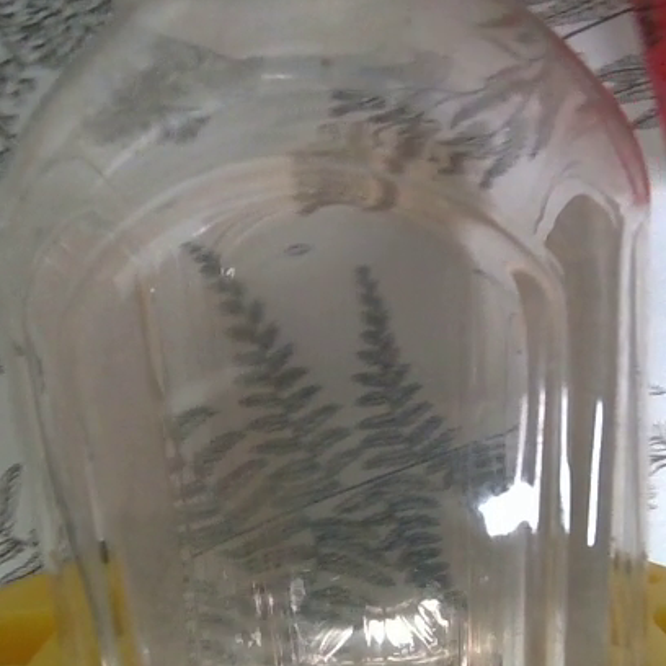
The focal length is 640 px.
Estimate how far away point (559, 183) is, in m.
0.101
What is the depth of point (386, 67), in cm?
10.0
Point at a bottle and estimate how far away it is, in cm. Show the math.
Location: (315, 242)
Opposite edges: (2, 339), (640, 339)
Apparent size = 640 − 2 = 638 px
Real size ≈ 10.6 cm
Depth = focal length × real size ÷ apparent size = 640 × 10.6 ÷ 638 = 10.6 cm
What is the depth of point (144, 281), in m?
0.105
